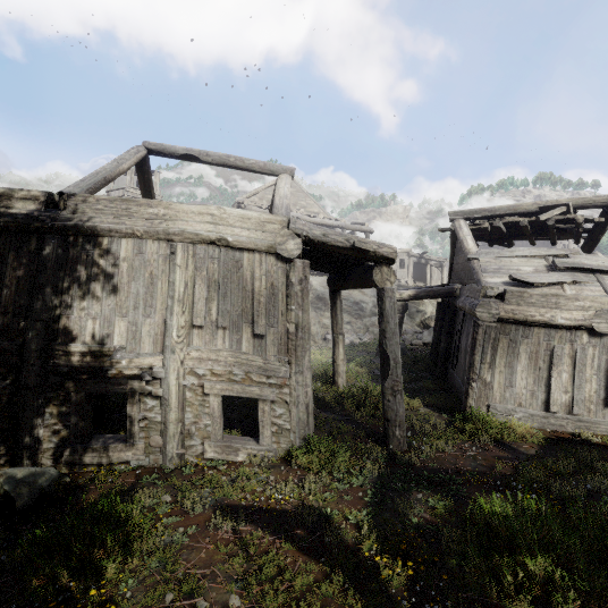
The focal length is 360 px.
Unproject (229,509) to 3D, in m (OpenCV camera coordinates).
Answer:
(-1.11, 3.05, 5.62)

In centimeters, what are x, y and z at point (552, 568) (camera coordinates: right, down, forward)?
(277, 293, 424)

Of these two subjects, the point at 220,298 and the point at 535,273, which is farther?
the point at 535,273

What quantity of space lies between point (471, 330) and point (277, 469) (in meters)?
5.91

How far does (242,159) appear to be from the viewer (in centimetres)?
1183

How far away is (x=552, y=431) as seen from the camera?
28.8ft

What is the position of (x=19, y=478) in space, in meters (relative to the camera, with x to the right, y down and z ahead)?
(-4.41, 2.68, 5.82)

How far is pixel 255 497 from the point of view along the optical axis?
19.3ft

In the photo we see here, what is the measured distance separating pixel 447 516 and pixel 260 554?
8.97 feet

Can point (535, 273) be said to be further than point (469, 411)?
Yes

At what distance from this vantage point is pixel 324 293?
2583cm

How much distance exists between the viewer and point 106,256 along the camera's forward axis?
702cm

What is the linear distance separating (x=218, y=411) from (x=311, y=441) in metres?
1.90

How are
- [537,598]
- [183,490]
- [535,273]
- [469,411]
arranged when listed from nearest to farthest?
[537,598] → [183,490] → [469,411] → [535,273]

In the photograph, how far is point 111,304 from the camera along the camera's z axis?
699cm

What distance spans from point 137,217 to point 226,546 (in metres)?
5.79

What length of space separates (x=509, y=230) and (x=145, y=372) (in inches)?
529

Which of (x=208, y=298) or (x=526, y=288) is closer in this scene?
(x=208, y=298)

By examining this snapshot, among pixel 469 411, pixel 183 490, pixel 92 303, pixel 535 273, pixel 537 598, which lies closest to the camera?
pixel 537 598

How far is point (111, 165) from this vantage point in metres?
9.40

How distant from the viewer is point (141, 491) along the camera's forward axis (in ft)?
19.1

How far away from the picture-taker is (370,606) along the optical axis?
12.7 feet

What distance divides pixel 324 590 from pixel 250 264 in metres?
5.29
